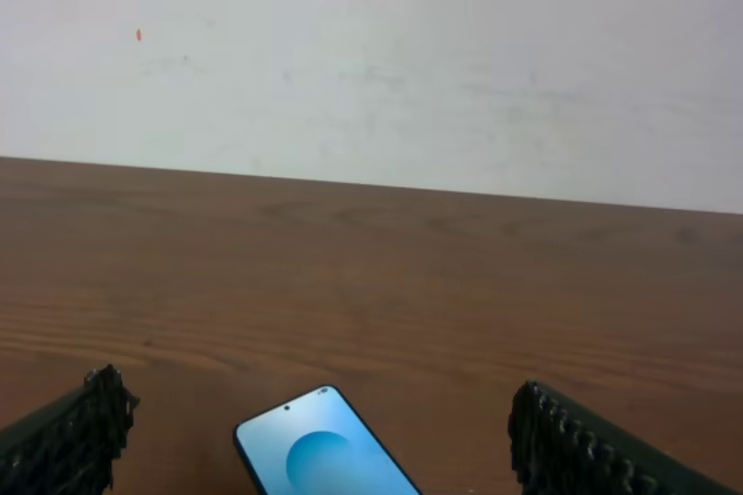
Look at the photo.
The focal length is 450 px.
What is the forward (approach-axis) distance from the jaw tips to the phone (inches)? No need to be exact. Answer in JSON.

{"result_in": 4}

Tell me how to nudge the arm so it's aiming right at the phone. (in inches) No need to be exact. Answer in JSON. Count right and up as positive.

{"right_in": 0, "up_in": -6}

